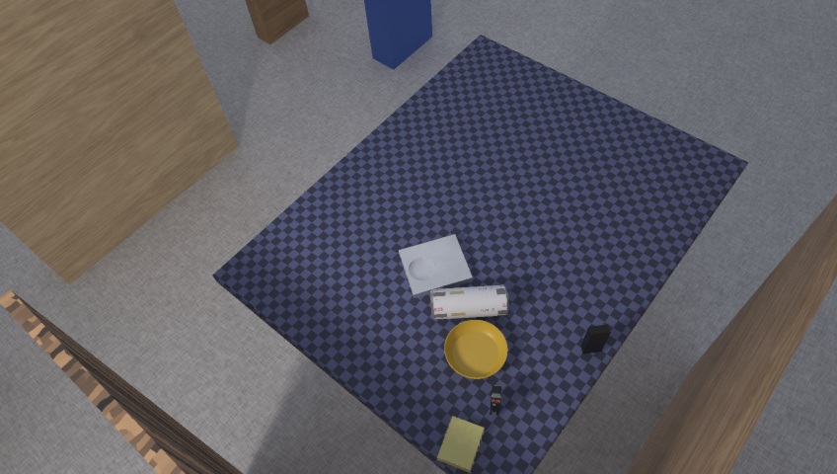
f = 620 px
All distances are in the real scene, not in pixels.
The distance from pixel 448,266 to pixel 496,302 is 13 cm.
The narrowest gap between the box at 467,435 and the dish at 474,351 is 7 cm.
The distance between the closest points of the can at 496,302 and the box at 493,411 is 13 cm.
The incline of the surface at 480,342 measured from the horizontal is 0 degrees.
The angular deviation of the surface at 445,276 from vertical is 90 degrees.
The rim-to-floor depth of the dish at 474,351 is 2 cm.
